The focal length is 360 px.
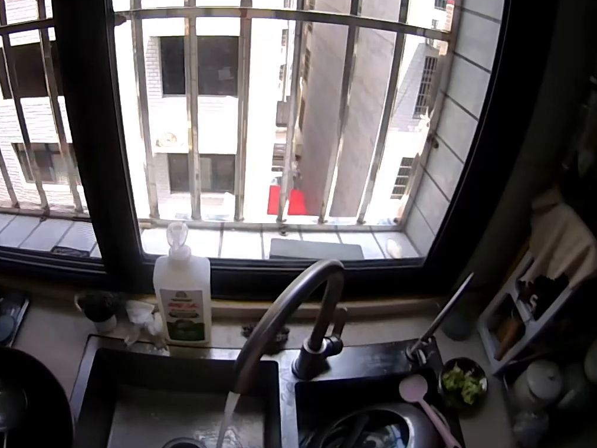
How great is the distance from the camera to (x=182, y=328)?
0.621 metres

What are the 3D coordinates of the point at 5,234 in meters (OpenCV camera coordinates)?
(-0.780, 0.058, 0.752)

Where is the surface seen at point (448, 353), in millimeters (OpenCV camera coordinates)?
(342, 290, 727)

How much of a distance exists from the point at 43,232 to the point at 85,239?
0.138 m

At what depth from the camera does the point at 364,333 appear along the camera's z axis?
76.6cm

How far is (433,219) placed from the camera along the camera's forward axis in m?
0.876

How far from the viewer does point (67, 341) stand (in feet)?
1.947

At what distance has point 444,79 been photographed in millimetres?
744

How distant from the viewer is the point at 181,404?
0.700m

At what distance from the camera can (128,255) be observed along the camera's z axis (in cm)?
60.5

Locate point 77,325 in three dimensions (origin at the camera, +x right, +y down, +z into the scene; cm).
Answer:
(-43.9, 22.8, 63.2)

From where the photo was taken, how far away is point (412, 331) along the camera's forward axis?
0.764 meters

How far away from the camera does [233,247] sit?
864 mm
